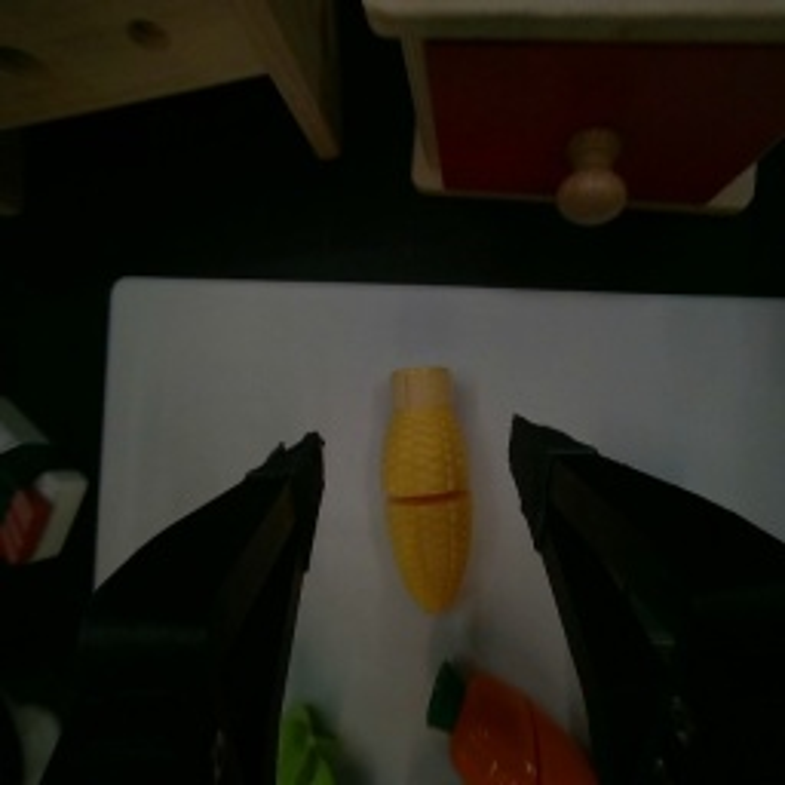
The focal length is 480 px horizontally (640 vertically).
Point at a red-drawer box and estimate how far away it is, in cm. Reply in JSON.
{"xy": [510, 108], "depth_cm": 17.0}
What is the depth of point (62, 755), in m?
0.07
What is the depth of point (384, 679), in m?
0.23
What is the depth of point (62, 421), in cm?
27.2
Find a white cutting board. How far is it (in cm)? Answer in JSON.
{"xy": [219, 369], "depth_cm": 25.6}
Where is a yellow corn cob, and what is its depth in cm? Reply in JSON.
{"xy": [427, 476], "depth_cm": 19.6}
